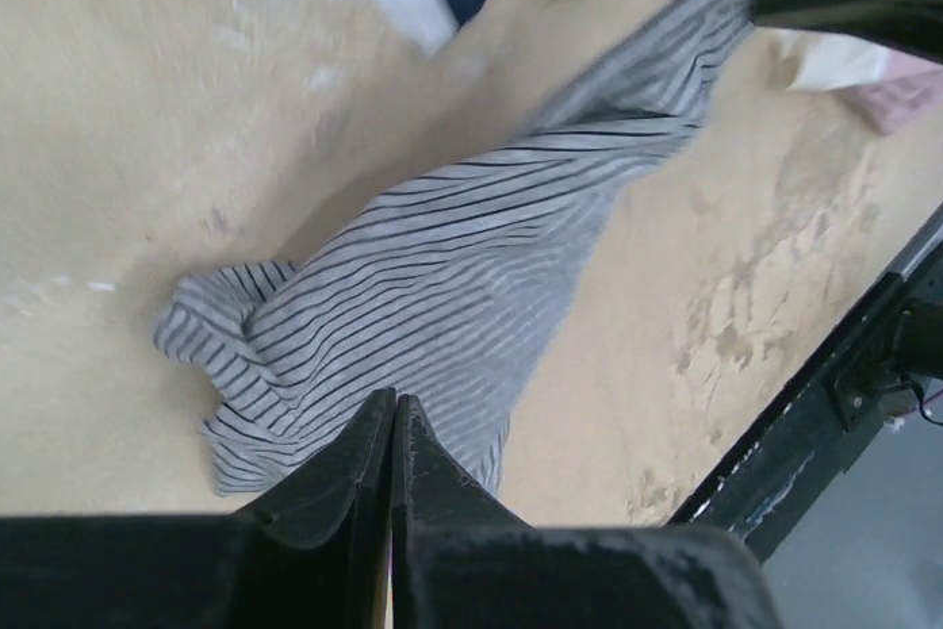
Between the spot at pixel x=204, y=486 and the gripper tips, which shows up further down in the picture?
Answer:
the spot at pixel x=204, y=486
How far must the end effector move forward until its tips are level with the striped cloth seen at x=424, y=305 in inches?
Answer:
3.6
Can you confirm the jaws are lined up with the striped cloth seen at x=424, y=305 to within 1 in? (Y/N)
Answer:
N
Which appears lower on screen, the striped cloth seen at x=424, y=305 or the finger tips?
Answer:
the finger tips
